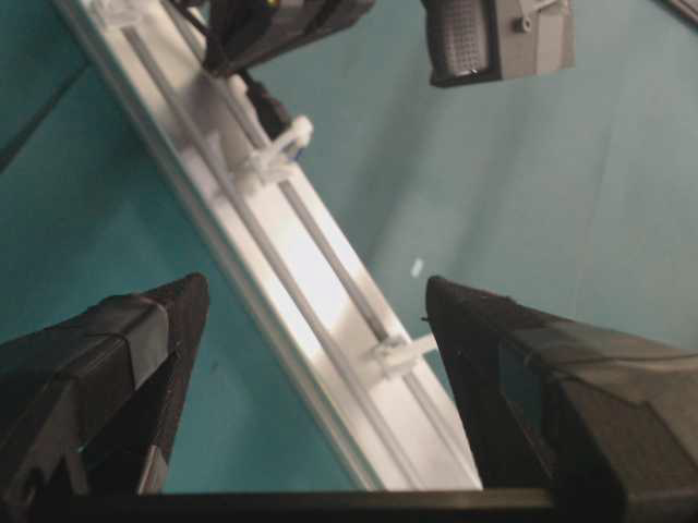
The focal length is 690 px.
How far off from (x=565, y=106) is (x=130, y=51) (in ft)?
1.105

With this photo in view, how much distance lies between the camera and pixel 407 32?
1.612ft

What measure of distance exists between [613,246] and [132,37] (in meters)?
0.354

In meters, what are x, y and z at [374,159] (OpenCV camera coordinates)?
(0.025, -0.062, 0.435)

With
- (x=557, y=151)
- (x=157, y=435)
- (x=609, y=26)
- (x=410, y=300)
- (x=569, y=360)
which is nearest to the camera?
(x=569, y=360)

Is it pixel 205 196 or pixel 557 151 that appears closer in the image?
pixel 205 196

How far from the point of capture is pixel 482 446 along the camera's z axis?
138mm

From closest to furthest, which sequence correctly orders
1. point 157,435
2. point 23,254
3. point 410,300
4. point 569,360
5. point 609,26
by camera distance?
1. point 569,360
2. point 157,435
3. point 23,254
4. point 410,300
5. point 609,26

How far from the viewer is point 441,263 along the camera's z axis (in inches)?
16.85

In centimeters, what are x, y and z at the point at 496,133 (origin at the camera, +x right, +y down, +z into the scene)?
(11.5, -8.9, 49.3)

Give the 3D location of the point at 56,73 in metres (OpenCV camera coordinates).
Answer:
(-0.146, -0.098, 0.364)

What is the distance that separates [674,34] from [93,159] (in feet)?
1.821

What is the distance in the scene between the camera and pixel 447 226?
44.1 cm

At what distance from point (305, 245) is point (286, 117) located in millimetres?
66

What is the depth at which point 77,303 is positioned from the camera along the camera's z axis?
32.4 centimetres

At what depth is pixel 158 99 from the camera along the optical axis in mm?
353

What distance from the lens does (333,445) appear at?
13.74 inches

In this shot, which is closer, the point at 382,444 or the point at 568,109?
the point at 382,444

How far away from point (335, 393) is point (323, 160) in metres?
0.147

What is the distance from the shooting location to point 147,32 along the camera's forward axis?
36.4cm

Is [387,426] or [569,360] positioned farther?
[387,426]

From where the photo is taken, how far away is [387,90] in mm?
461

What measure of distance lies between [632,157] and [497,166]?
0.143 metres
